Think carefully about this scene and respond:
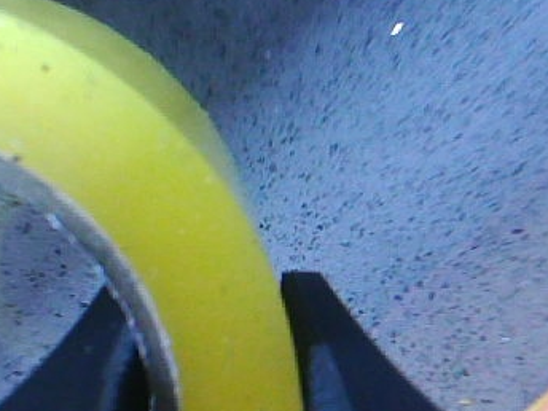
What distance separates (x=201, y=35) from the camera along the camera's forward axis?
0.915 feet

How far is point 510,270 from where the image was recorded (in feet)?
0.954

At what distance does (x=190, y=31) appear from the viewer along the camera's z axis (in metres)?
0.278

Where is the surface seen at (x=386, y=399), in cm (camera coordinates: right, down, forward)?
(1.1, 1.9, 8.2)

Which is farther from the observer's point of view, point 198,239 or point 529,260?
point 529,260

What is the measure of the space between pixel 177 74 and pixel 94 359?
0.202 metres

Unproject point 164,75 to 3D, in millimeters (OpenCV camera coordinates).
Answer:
(-17, -20, 120)

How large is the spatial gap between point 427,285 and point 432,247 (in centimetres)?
1.3

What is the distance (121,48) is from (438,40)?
0.672 feet

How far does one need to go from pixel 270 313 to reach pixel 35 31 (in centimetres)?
4.1

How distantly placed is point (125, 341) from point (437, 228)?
211 millimetres

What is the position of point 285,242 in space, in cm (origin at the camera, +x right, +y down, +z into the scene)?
(0.4, 1.3, 27.9)

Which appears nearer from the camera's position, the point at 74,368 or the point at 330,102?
the point at 74,368

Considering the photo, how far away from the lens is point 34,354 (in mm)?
264

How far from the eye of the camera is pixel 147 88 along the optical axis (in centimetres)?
9.5

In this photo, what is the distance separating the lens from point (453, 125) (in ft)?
0.953

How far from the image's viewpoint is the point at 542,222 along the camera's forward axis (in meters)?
0.293

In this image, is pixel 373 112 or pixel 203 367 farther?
pixel 373 112

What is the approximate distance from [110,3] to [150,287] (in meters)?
0.208

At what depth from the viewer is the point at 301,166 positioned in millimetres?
282

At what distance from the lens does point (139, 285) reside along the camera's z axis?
0.085 m
